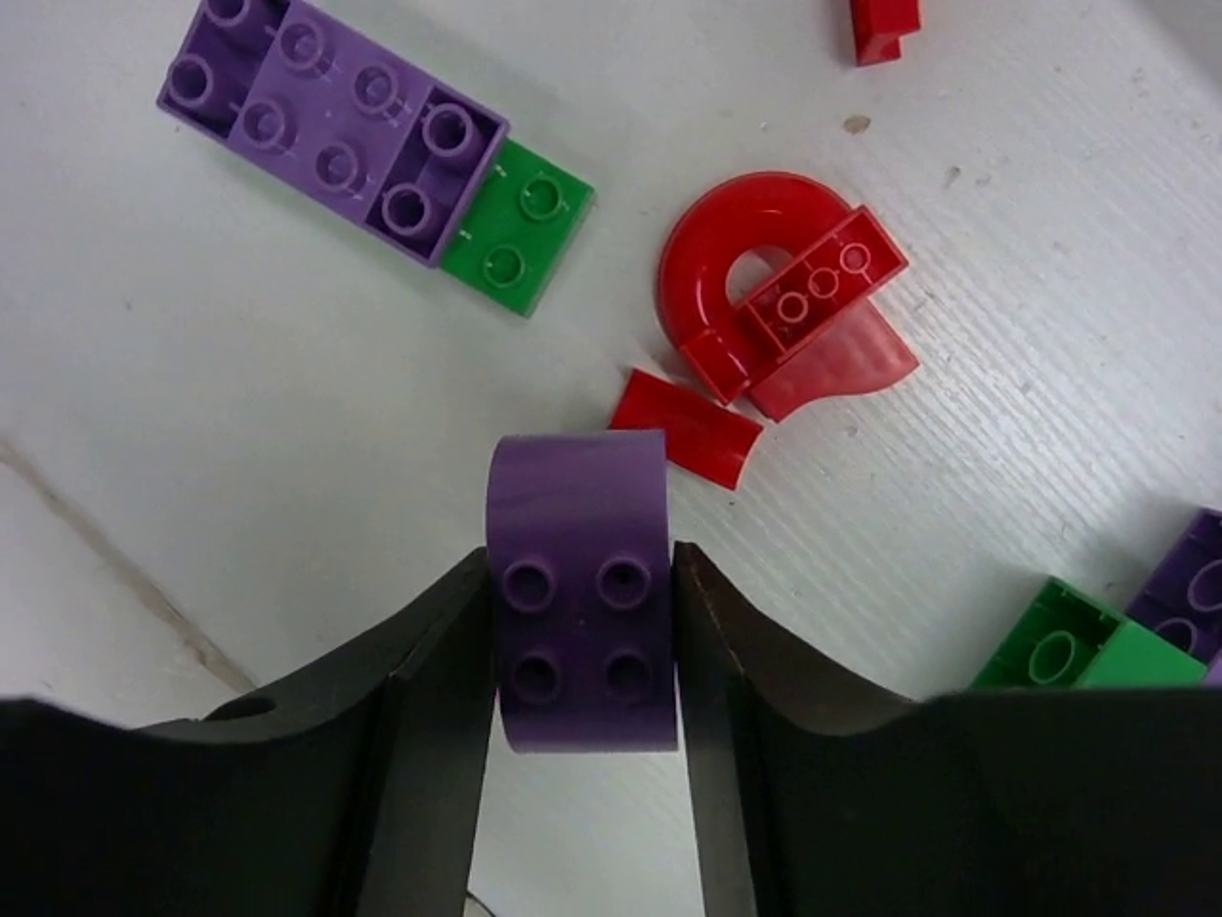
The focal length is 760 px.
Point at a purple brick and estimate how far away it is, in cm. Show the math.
Pixel: (579, 539)
Edge pixels: (573, 435), (586, 748)
Size in pixels = sqrt((586 - 573)^2 + (748 - 435)^2) = 313 px
Real size: about 5.5 cm
Depth = focal length * real size / size in pixels = 760 * 5.5 / 313 = 13.4 cm
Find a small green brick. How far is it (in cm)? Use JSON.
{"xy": [1135, 660], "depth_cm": 14.9}
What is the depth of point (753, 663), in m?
0.086
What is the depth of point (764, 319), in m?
0.162
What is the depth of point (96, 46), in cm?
18.0
